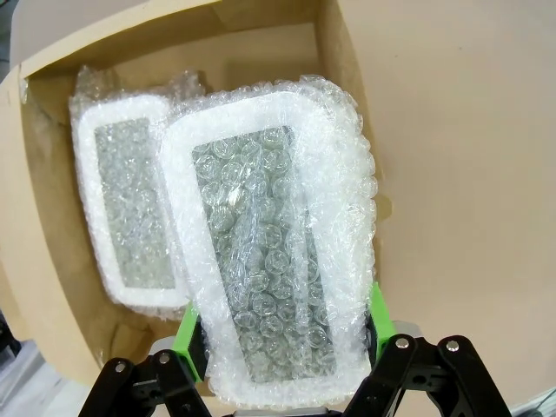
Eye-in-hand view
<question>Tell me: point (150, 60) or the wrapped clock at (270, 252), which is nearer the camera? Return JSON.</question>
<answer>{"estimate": "wrapped clock at (270, 252)"}</answer>
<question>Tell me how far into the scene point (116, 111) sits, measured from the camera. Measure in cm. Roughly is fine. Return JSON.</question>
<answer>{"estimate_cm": 16}</answer>
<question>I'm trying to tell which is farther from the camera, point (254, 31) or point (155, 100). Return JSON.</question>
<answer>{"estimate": "point (254, 31)"}</answer>
